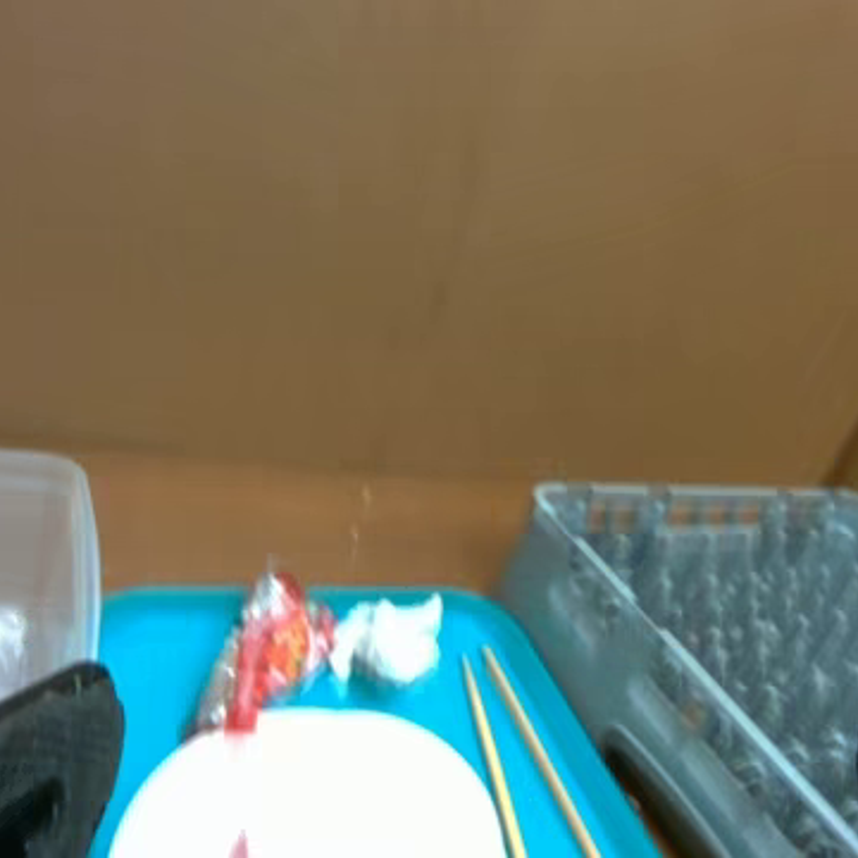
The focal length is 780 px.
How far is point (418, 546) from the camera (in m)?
0.666
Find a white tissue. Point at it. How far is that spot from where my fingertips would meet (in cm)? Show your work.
Where the fingertips would meet: pixel (487, 704), depth ≈ 9.5 cm
White tissue: pixel (387, 632), depth ≈ 48.3 cm
Forward = object depth - fingertip depth = 48.3 - 9.5 = 38.8 cm
Right of the fingertips ≈ -6.6 cm
Down from the fingertips ≈ 9.2 cm
Distance = sqrt(forward^2 + right^2 + down^2) = sqrt(38.8^2 + (-6.6)^2 + 9.2^2) = 40.4 cm
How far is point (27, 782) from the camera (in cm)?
7.6
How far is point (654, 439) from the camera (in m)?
0.884
